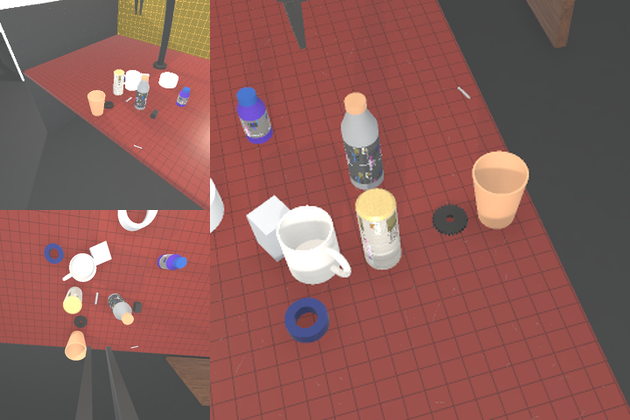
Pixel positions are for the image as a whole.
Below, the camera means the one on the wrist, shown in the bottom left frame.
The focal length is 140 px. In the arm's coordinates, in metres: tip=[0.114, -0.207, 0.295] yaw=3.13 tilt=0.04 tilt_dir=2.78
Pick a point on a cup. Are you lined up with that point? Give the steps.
Cup: pixel (76, 348)
Going straight down, the gripper lands at: (88, 282)
Error right in the image ~ -0.045 m
Error up in the image ~ -0.255 m
Image right, in the arm's axes = (cos(yaw), sin(yaw)) = (cos(3.13), sin(3.13)) = (-1.000, 0.012)
Image up, in the arm's axes = (-sin(yaw), cos(yaw)) = (-0.012, -1.000)
Move = error right * image right + error up * image up = -0.045 * (-1.000, 0.012) + (-0.255) * (-0.012, -1.000) = (0.048, 0.254) m
Target = tip + move = (0.114, -0.207) + (0.048, 0.254) = (0.162, 0.047) m
Distance to move = sqrt(0.048**2 + 0.254**2) = 0.258 m
Lined up (within 0.02 m)? 0.258 >= 0.02, so no
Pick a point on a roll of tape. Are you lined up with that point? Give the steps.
Roll of tape: pixel (48, 254)
Going straight down, the gripper lands at: (88, 282)
Error right in the image ~ -0.126 m
Error up in the image ~ 0.088 m
Image right, in the arm's axes = (cos(yaw), sin(yaw)) = (cos(3.13), sin(3.13)) = (-1.000, 0.012)
Image up, in the arm's axes = (-sin(yaw), cos(yaw)) = (-0.012, -1.000)
Move = error right * image right + error up * image up = -0.126 * (-1.000, 0.012) + 0.088 * (-0.012, -1.000) = (0.125, -0.090) m
Target = tip + move = (0.114, -0.207) + (0.125, -0.090) = (0.239, -0.297) m
Distance to move = sqrt(0.125**2 + (-0.090)**2) = 0.154 m
Lined up (within 0.02 m)? 0.154 >= 0.02, so no
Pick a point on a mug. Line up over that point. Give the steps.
Mug: pixel (82, 268)
Going straight down, the gripper lands at: (88, 282)
Error right in the image ~ -0.021 m
Error up in the image ~ 0.048 m
Image right, in the arm's axes = (cos(yaw), sin(yaw)) = (cos(3.13), sin(3.13)) = (-1.000, 0.012)
Image up, in the arm's axes = (-sin(yaw), cos(yaw)) = (-0.012, -1.000)
Move = error right * image right + error up * image up = -0.021 * (-1.000, 0.012) + 0.048 * (-0.012, -1.000) = (0.020, -0.048) m
Target = tip + move = (0.114, -0.207) + (0.020, -0.048) = (0.134, -0.255) m
Distance to move = sqrt(0.020**2 + (-0.048)**2) = 0.052 m
Lined up already (within 0.02 m)? 0.052 >= 0.02, so no
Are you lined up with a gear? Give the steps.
Gear: pixel (81, 319)
Going straight down, the gripper lands at: (88, 282)
Error right in the image ~ -0.024 m
Error up in the image ~ -0.142 m
Image right, in the arm's axes = (cos(yaw), sin(yaw)) = (cos(3.13), sin(3.13)) = (-1.000, 0.012)
Image up, in the arm's axes = (-sin(yaw), cos(yaw)) = (-0.012, -1.000)
Move = error right * image right + error up * image up = -0.024 * (-1.000, 0.012) + (-0.142) * (-0.012, -1.000) = (0.026, 0.142) m
Target = tip + move = (0.114, -0.207) + (0.026, 0.142) = (0.140, -0.065) m
Distance to move = sqrt(0.026**2 + 0.142**2) = 0.144 m
Lined up (within 0.02 m)? 0.144 >= 0.02, so no
